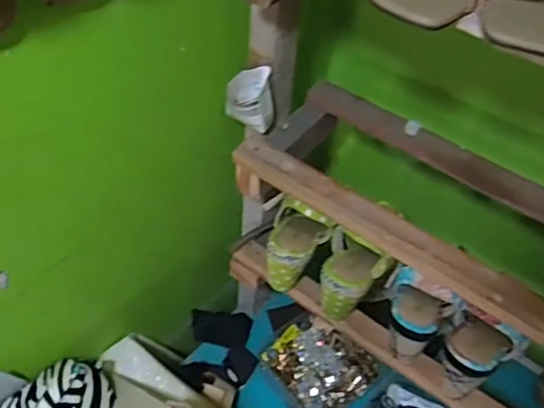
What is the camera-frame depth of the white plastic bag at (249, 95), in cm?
72.2
